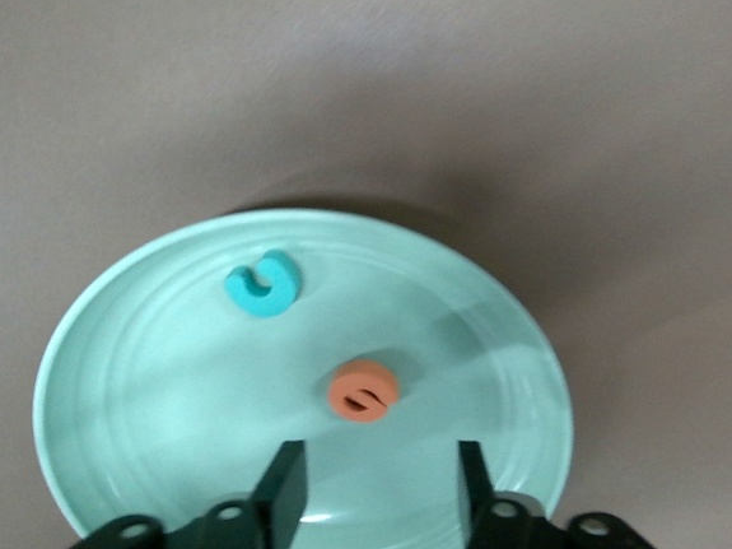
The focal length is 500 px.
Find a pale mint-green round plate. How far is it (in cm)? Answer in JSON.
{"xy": [171, 394], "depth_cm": 19.3}
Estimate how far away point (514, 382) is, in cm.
18.9
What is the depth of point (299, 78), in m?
0.159
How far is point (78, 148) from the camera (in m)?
0.163
